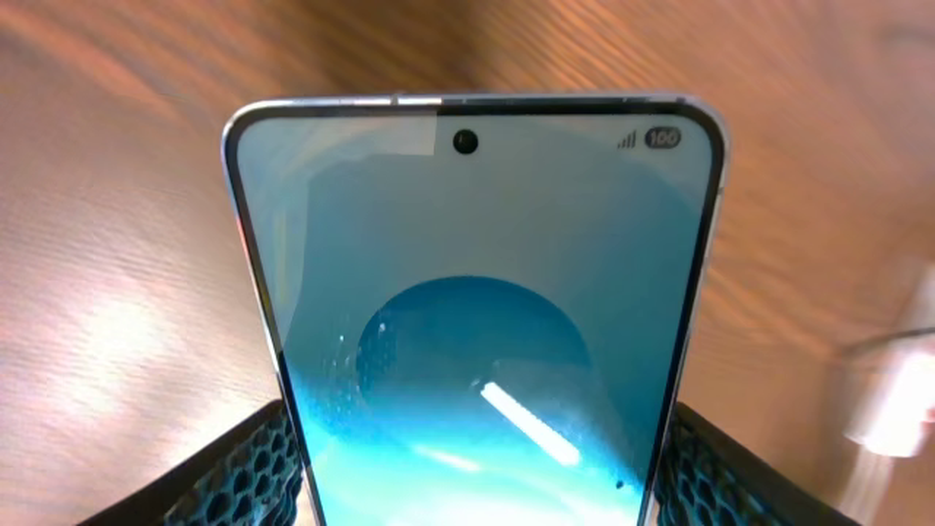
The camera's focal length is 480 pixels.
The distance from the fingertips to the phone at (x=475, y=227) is 0.05 meters.
